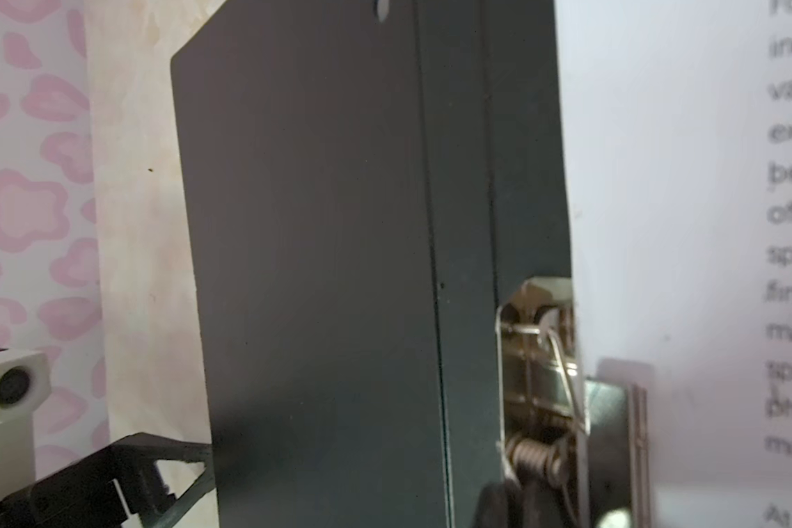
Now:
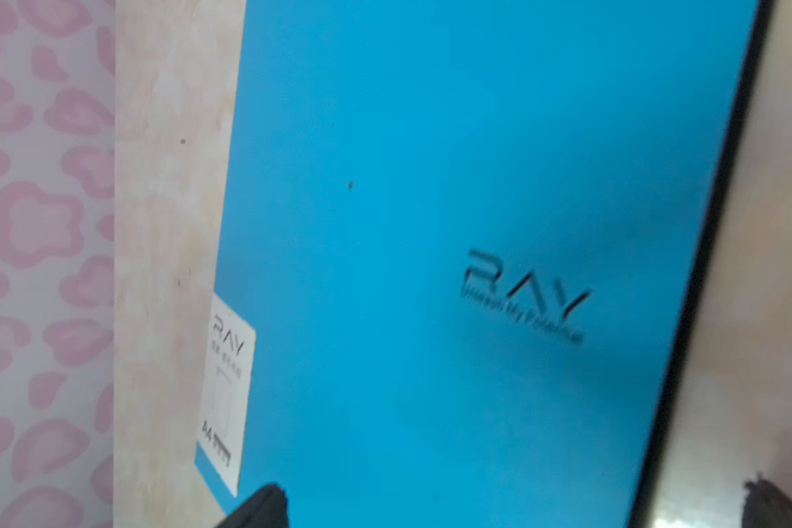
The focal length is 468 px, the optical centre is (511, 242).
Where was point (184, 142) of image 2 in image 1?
[152, 170]
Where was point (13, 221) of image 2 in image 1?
[0, 208]
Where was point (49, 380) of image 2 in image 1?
[46, 353]
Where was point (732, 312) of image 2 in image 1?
hidden
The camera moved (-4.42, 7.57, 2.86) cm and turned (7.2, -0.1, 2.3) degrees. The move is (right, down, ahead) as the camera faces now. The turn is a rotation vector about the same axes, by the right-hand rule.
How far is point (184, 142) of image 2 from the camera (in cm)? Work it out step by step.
Same point in image 1: (152, 170)
Lens distortion: small
Without the rotation = (152, 170) rotated by (-7.2, 0.1, -2.3) degrees = (155, 244)
Shift in y = 244 - 142 = 102 px
Pixels from centre = 244 - 242 = 2 px
Depth = (focal length × move down - pixels from centre × move ahead) / shift = (468 × 7.57 - 2 × 2.86) / 102 = (3542.76 - 5.72) / 102 = 3537.04 / 102 = 34.7 cm
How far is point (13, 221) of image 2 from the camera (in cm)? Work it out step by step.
Same point in image 1: (0, 208)
Lens distortion: small
Without the rotation = (0, 208) rotated by (-7.2, 0.1, -2.3) degrees = (1, 287)
Shift in y = 287 - 221 = 66 px
Pixels from centre = 287 - 242 = 45 px
Depth = (focal length × move down - pixels from centre × move ahead) / shift = (468 × 7.57 - 45 × 2.86) / 66 = (3542.76 - 128.7) / 66 = 3414.06 / 66 = 51.7 cm
